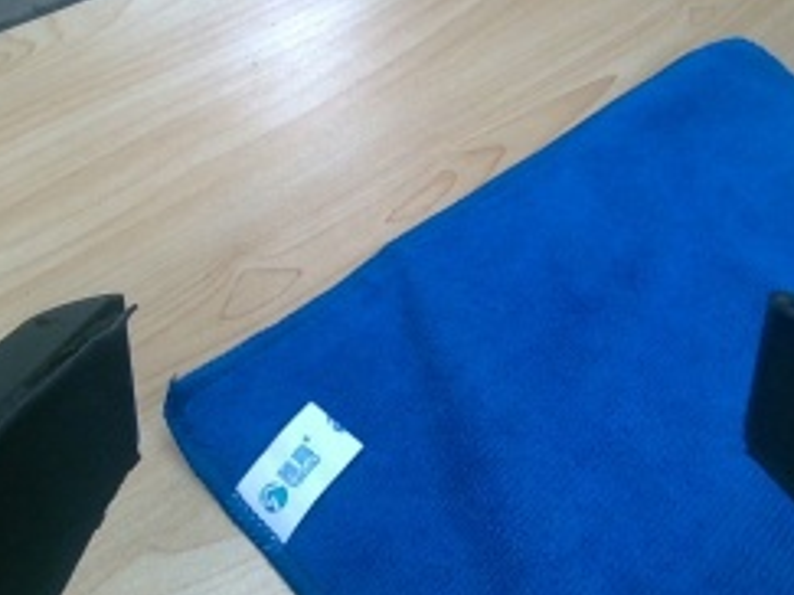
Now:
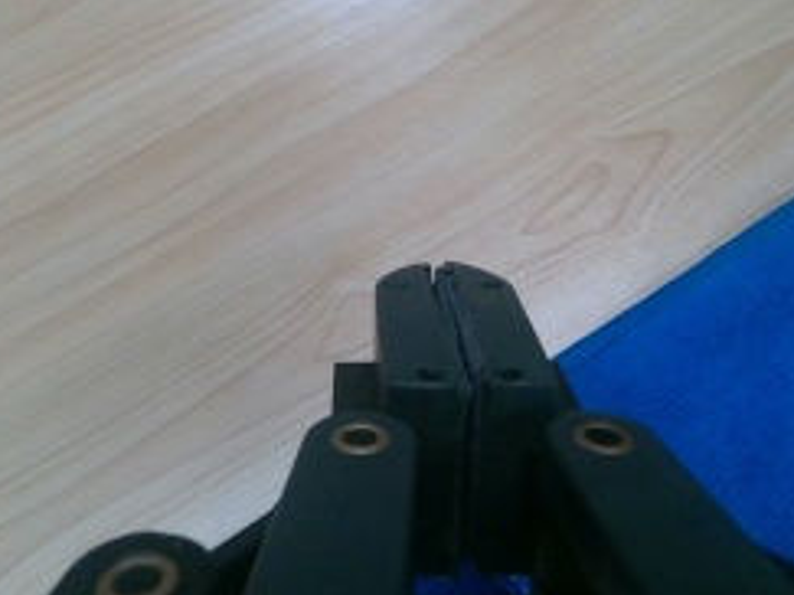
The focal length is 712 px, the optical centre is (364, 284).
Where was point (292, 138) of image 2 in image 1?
[201, 159]
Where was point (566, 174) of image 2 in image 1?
[423, 179]
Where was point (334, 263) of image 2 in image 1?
[235, 248]
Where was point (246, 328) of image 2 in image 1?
[162, 299]
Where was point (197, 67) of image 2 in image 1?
[123, 109]
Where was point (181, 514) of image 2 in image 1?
hidden
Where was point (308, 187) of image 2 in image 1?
[214, 194]
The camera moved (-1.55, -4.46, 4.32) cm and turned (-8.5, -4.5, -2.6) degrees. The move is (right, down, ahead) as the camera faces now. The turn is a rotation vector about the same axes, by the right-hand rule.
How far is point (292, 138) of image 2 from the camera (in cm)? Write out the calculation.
In image 1: (201, 159)
Lens distortion: small
Corrected for the turn = (201, 159) rotated by (8.5, 4.5, 2.6) degrees = (262, 43)
Disparity in y = 43 − 138 = -95 px
Pixels from centre = 43 − 284 = -241 px
Depth = (focal length × move down − pixels from centre × move ahead) / disparity = (712 × (-4.46) − (-241) × 4.32) / (-95) = (-3175.52 − (-1041.12)) / (-95) = -2134.4 / (-95) = 22.5 cm
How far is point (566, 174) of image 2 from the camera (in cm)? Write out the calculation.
In image 1: (423, 179)
Lens distortion: small
Corrected for the turn = (423, 179) rotated by (8.5, 4.5, 2.6) degrees = (490, 70)
Disparity in y = 70 − 174 = -104 px
Pixels from centre = 70 − 284 = -214 px
Depth = (focal length × move down − pixels from centre × move ahead) / disparity = (712 × (-4.46) − (-214) × 4.32) / (-104) = (-3175.52 − (-924.48)) / (-104) = -2251.04 / (-104) = 21.6 cm
